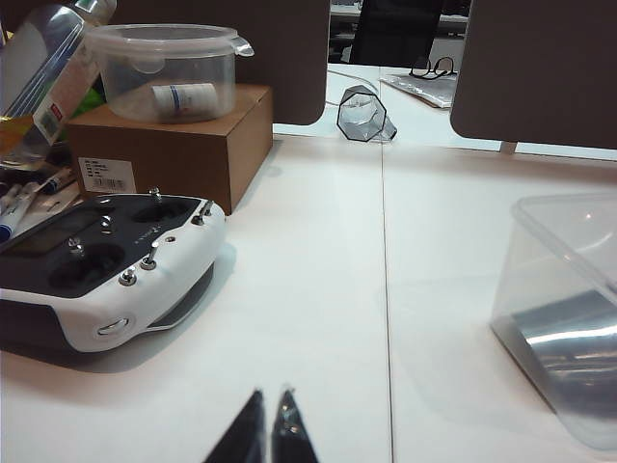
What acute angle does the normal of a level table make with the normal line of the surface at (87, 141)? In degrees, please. 90
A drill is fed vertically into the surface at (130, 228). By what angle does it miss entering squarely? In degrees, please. 6
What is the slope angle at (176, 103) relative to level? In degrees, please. 83
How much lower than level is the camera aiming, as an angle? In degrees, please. 31
